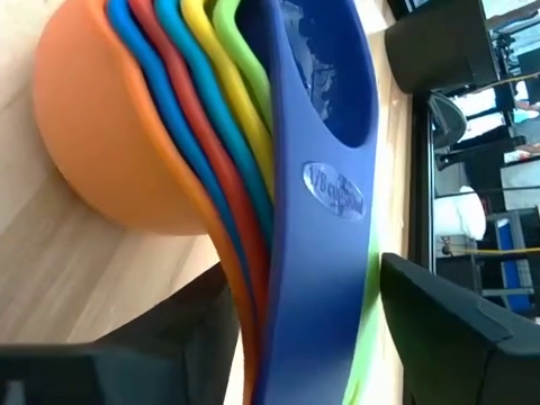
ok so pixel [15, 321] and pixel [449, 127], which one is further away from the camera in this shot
pixel [449, 127]
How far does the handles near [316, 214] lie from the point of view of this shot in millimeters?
~69mm
